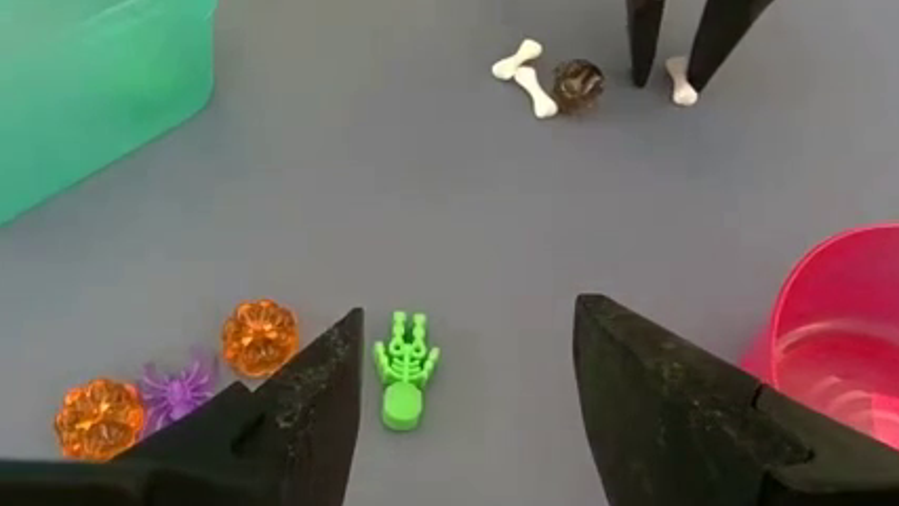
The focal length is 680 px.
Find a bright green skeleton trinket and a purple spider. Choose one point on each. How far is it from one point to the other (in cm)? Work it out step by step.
Bright green skeleton trinket: at (409, 359), depth ≈ 20.5 cm
Purple spider: at (175, 393), depth ≈ 19.8 cm
Difference across the image ≈ 6.9 cm
Depth difference = 20.5 - 19.8 = 0.7 cm
Straight-line distance = sqrt(difference across the image^2 + depth difference^2) = sqrt(6.9^2 + 0.7^2) = 6.9 cm
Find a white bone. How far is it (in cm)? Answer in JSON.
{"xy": [531, 51], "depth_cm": 28.7}
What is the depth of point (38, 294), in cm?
21.8
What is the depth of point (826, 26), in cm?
31.9
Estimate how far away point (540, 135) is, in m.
0.268
